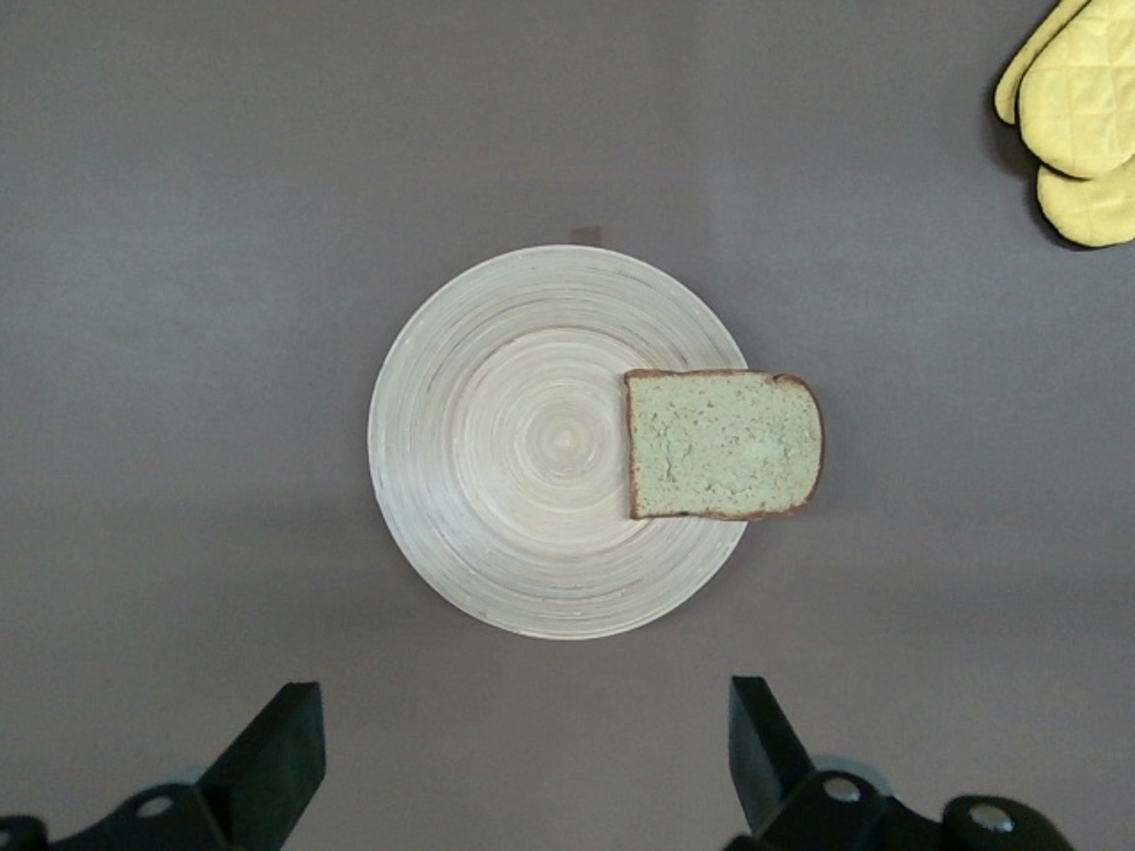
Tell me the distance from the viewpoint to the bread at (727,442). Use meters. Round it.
0.50 meters
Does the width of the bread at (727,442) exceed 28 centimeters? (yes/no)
no
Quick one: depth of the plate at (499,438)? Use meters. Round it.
0.55 meters
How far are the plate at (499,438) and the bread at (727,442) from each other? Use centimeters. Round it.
18 centimeters
